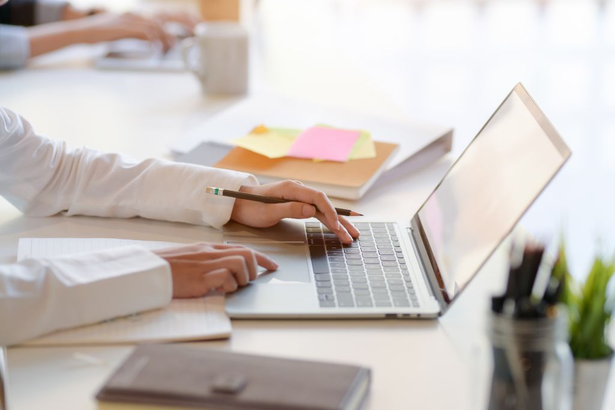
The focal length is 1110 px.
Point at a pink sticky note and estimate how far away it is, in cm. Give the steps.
Position in the image: (324, 144)
Endpoints: (290, 147), (356, 141)
Size in the image = sqrt((356 - 290)^2 + (147 - 141)^2) = 66 px
Real size ≈ 7.7 cm
Distance from the camera = focal length * real size / size in the image = 1110 * 7.7 / 66 = 129.5 cm
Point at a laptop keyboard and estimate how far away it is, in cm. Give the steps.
Position in the image: (360, 267)
Endpoints: (310, 248), (415, 292)
Size in the image = sqrt((415 - 310)^2 + (292 - 248)^2) = 114 px
Real size ≈ 10.8 cm
Distance from the camera = focal length * real size / size in the image = 1110 * 10.8 / 114 = 105.2 cm
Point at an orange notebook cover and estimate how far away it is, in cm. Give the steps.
Position in the image: (309, 167)
Endpoints: (214, 164), (381, 167)
Size in the image = sqrt((381 - 214)^2 + (167 - 164)^2) = 167 px
Real size ≈ 18.8 cm
Distance from the camera = focal length * real size / size in the image = 1110 * 18.8 / 167 = 125.0 cm
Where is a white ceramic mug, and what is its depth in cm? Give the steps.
Position in the image: (218, 57)
Endpoints: (205, 23), (232, 94)
Size in the image = sqrt((232 - 205)^2 + (94 - 23)^2) = 76 px
Real size ≈ 11.1 cm
Distance from the camera = focal length * real size / size in the image = 1110 * 11.1 / 76 = 162.1 cm
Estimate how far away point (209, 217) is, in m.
1.14
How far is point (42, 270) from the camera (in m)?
0.95
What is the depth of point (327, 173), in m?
1.23
